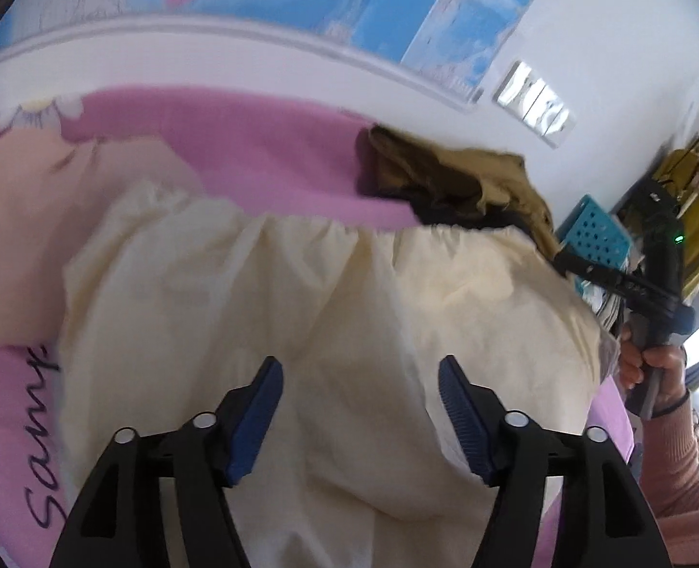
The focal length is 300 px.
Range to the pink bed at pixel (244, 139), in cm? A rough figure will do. 31 cm
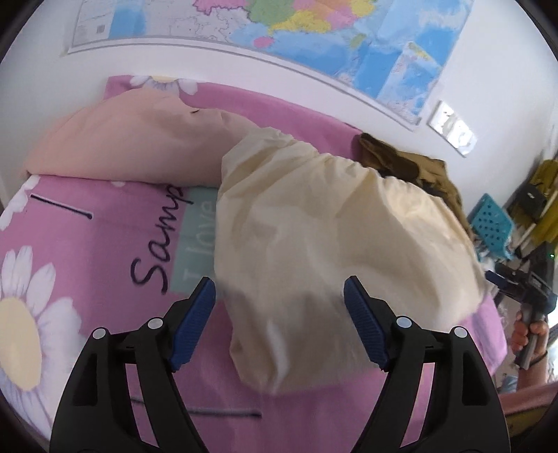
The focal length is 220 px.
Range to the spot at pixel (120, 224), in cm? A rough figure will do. 15 cm
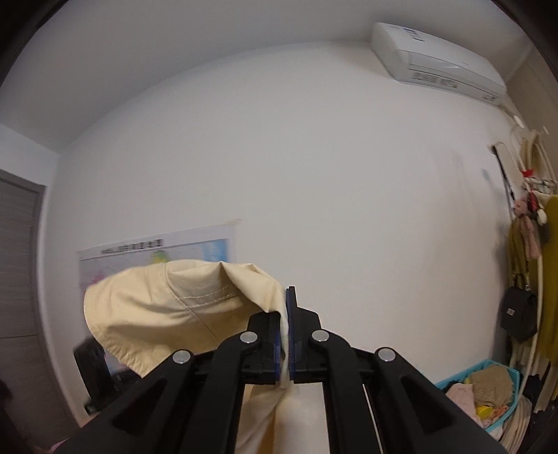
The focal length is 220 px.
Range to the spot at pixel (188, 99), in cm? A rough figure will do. 78 cm
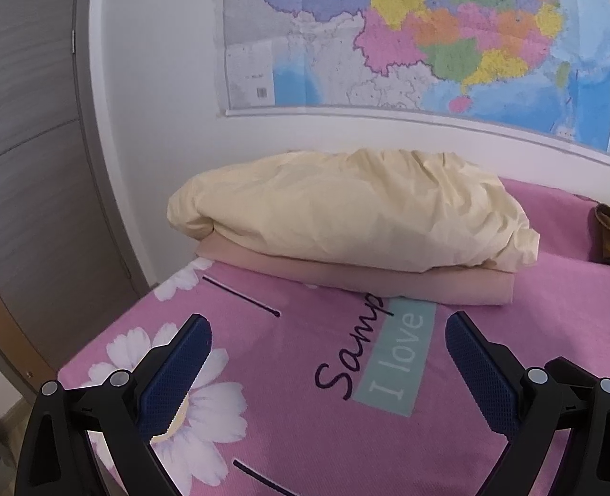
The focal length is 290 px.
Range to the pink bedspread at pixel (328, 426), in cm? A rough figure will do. 19 cm
